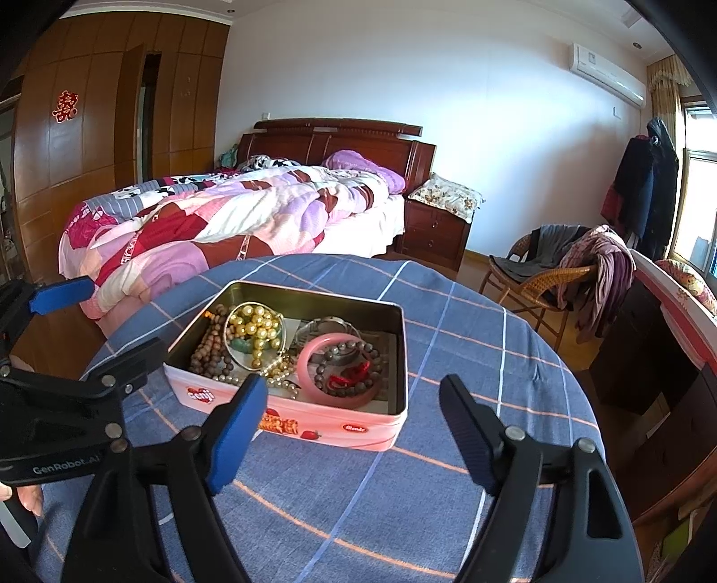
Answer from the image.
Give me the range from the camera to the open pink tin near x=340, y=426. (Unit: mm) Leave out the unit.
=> 176
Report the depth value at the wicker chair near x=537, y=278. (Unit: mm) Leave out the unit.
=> 827
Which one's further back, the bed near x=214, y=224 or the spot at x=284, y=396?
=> bed near x=214, y=224
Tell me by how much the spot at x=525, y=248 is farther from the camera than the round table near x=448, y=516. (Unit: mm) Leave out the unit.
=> 1045
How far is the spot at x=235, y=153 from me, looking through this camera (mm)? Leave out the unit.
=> 2526
